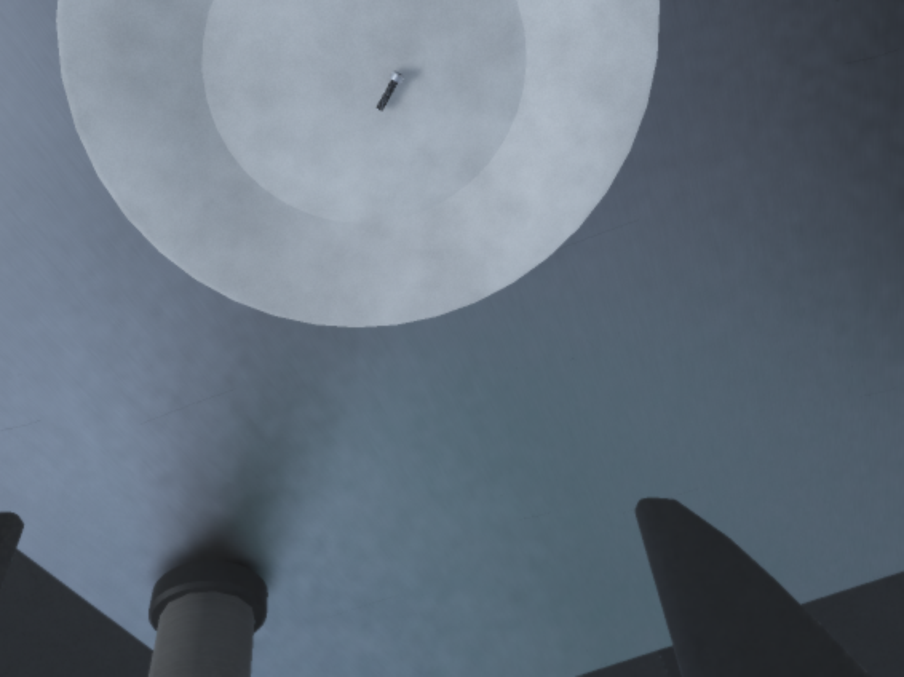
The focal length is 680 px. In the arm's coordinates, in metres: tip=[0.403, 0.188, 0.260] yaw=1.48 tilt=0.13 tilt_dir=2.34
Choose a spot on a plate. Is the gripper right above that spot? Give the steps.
Plate: pixel (296, 64)
Going straight down, the gripper lands at: (314, 73)
Offset right in the picture ≈ -0.008 m
Offset up in the picture ≈ 0.004 m
Picture right, in the arm's axes = (cos(yaw), sin(yaw)) = (cos(1.48), sin(1.48)) = (0.091, 0.996)
Picture up, in the arm's axes = (-sin(yaw), cos(yaw)) = (-0.996, 0.091)
Move = offset right · picture right + offset up · picture up = -0.008 · (0.091, 0.996) + 0.004 · (-0.996, 0.091) = (-0.005, -0.008) m
New position = tip + move = (0.403, 0.188) + (-0.005, -0.008) = (0.398, 0.180) m
Distance to move = √((-0.005)² + (-0.008)²) = 0.009 m
Lined up (within 0.02 m)? 0.009 < 0.02, so yes
